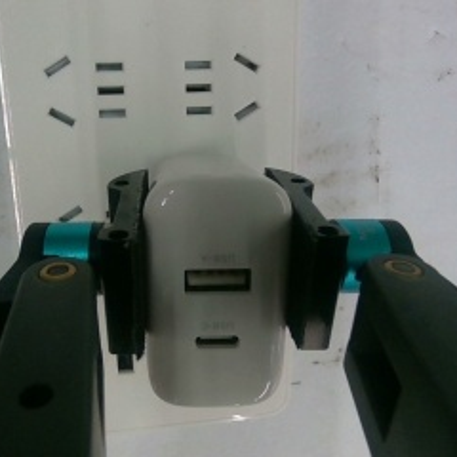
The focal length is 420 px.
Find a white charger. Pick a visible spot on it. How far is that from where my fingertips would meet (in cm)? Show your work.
Where the fingertips would meet: pixel (205, 252), depth ≈ 11.2 cm
White charger: pixel (216, 214), depth ≈ 7.4 cm
Forward = object depth - fingertip depth = 7.4 - 11.2 = -3.8 cm
Right of the fingertips ≈ -0.1 cm
Down from the fingertips ≈ -0.9 cm
Total distance = √(forward² + right² + down²) = √((-3.8)² + (-0.1)² + (-0.9)²) = 3.9 cm
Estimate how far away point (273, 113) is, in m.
0.122
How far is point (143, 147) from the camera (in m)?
0.120
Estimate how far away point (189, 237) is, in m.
0.073
